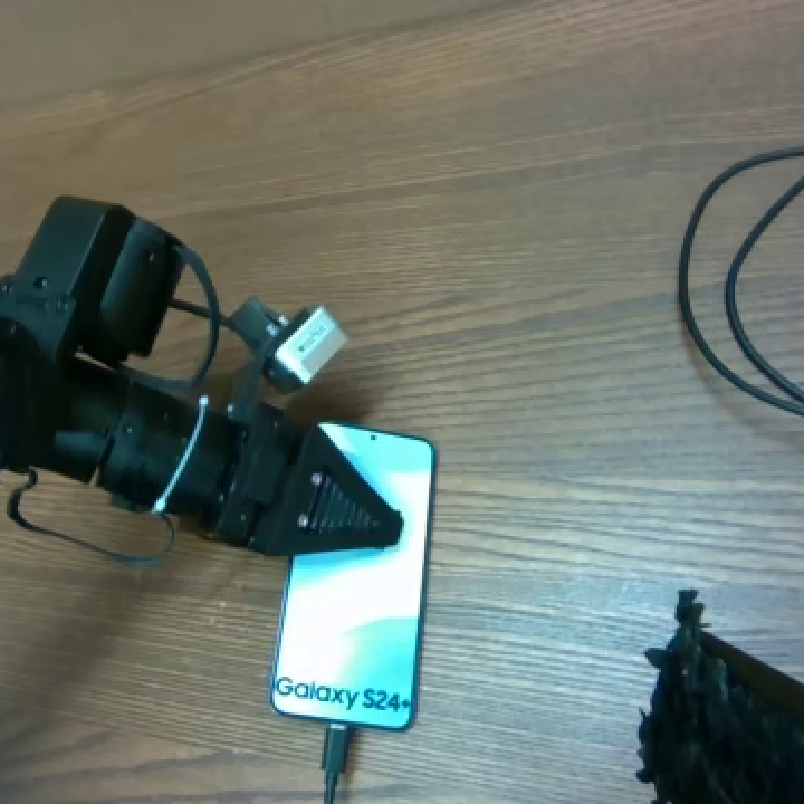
How far does the hand have to reach forward to get level with the phone in millimetres? Digits only. -> 234
Looking at the image, does the phone sit to the right of the end effector? Reply YES or NO. -> YES.
